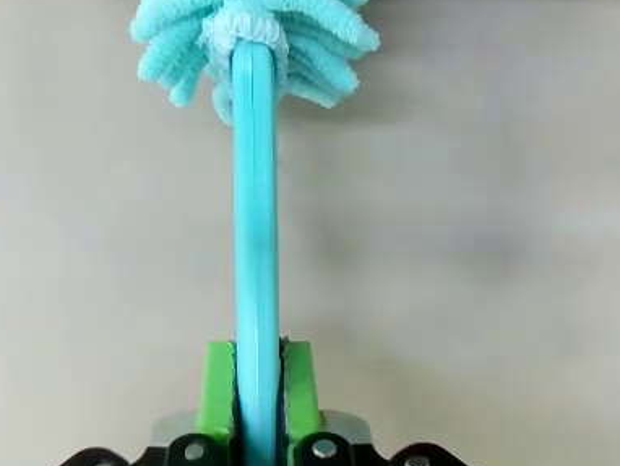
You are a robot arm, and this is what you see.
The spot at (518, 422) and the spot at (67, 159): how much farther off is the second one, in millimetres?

62

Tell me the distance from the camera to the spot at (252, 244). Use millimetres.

128

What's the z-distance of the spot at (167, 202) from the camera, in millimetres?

244

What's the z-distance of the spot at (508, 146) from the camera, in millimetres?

206

